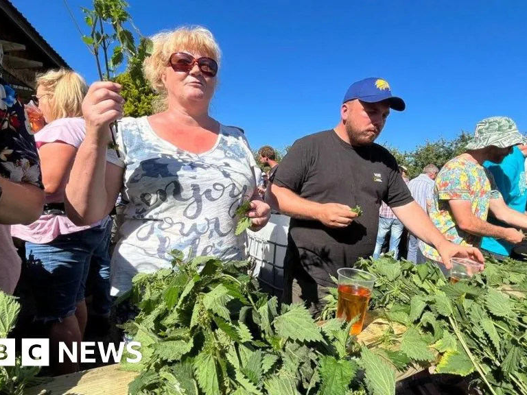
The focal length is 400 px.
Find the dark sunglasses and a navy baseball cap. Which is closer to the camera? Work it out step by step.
Dark sunglasses: pixel (190, 62), depth: about 114.5 cm
Navy baseball cap: pixel (374, 92), depth: about 153.1 cm
Compare the depths: 114.5 < 153.1
Answer: dark sunglasses
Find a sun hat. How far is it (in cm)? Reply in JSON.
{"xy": [495, 134], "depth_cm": 174.7}
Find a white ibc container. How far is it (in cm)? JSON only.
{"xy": [269, 253], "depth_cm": 236.2}
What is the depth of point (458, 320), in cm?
95.9
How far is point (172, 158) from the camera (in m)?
1.10
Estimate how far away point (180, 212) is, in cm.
109.7
